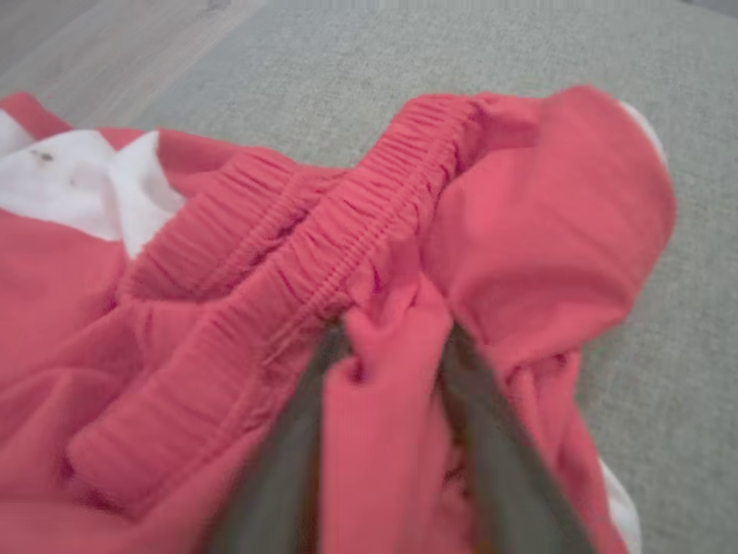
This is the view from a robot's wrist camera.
### Need depth of point column 653, row 456 from the camera. In centimetres, please.
7.8

### Estimate how far from the lens point column 723, row 248 is. In centimetres, please.
9.9

### Need to know if point column 659, row 332 is further from the camera than point column 306, row 38. Reply YES or NO.
NO

### Identify the one closer to the camera: point column 705, row 467 or point column 281, row 51.
point column 705, row 467

### Quick check: how far is point column 653, row 456 from point column 281, row 51? In centimetres, please.
19.2

### Tell me how far it is between point column 723, row 248 and point column 306, row 38. In centimetres, please.
17.4

